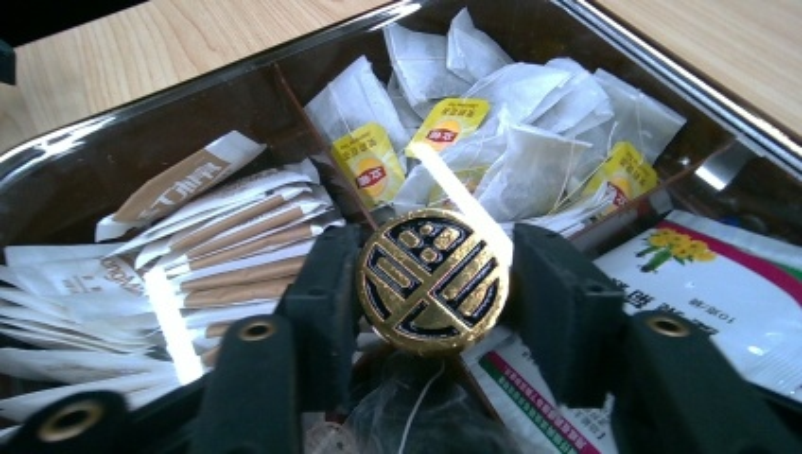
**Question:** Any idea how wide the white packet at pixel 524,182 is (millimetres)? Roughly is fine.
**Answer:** 24

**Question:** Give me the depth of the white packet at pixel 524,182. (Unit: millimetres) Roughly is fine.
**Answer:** 142

